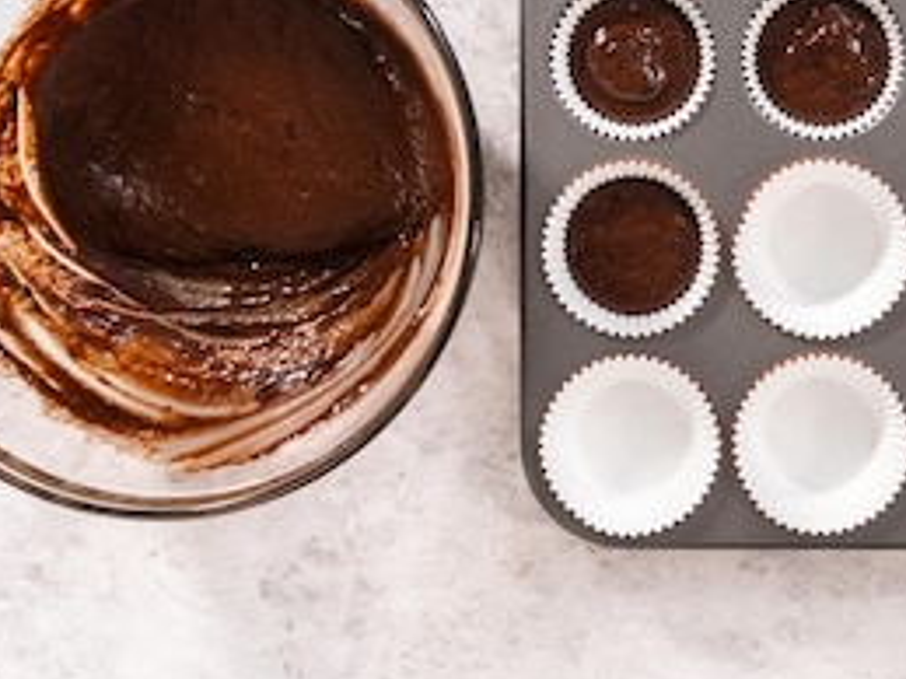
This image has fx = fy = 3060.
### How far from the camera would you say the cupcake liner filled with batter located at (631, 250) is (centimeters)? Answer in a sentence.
Looking through the camera, the cupcake liner filled with batter located at (631, 250) is about 133.0 centimeters away.

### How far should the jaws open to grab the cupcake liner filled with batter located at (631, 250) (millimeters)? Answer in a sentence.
A gripper closing on the cupcake liner filled with batter located at (631, 250) needs an opening of about 75 millimeters.

